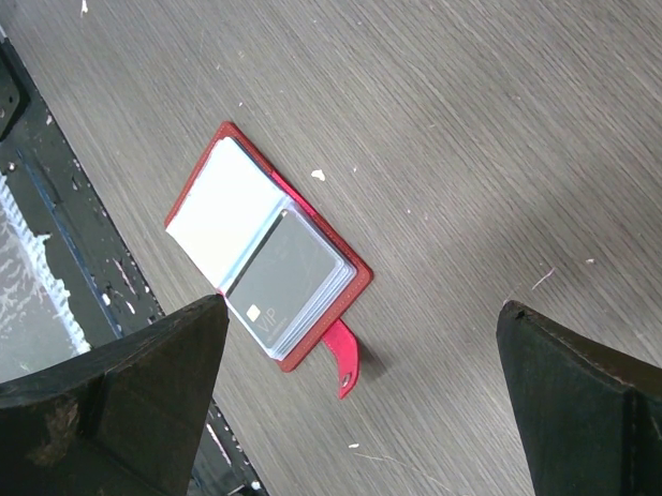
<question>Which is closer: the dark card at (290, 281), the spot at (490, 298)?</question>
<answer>the spot at (490, 298)</answer>
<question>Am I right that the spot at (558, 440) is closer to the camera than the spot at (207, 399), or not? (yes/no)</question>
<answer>yes</answer>
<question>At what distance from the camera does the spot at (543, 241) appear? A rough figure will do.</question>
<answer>approximately 24 cm</answer>
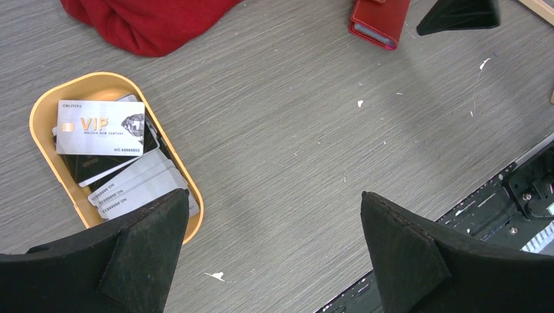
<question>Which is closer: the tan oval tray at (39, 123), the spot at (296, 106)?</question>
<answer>the tan oval tray at (39, 123)</answer>
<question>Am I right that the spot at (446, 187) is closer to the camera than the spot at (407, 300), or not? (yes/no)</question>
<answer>no</answer>
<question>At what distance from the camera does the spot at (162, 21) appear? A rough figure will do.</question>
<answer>approximately 31 cm</answer>
